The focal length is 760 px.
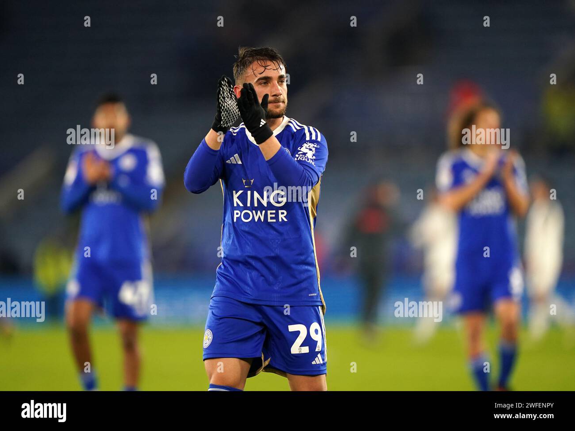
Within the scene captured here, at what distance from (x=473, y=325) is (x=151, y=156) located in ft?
9.87

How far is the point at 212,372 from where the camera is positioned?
335cm

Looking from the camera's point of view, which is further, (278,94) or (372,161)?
(372,161)

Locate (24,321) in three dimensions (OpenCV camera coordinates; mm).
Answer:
(-4089, 1646, 11805)

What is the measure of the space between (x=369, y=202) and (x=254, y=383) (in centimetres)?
425

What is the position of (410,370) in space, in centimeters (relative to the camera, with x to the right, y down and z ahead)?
(127, 160, 783)

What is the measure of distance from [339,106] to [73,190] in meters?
9.98

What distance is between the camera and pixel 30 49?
15.7 m

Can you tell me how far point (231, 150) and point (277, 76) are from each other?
1.32 ft

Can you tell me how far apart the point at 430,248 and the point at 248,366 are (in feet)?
28.0

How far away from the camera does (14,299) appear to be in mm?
11477

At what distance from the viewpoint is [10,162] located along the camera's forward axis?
14.8 meters

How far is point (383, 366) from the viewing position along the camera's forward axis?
319 inches

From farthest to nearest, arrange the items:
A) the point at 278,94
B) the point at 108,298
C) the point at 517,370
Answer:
the point at 517,370, the point at 108,298, the point at 278,94

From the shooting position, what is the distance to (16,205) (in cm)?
1425

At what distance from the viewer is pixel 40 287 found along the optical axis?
1151cm

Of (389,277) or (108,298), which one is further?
(389,277)

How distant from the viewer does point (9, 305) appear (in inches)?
447

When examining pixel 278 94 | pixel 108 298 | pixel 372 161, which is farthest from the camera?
pixel 372 161

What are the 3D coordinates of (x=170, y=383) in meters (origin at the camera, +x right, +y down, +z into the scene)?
(-1.05, 1.52, 6.83)

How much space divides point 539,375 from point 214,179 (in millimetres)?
5030

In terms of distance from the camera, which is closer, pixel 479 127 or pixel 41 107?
pixel 479 127

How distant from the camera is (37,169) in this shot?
47.5 feet
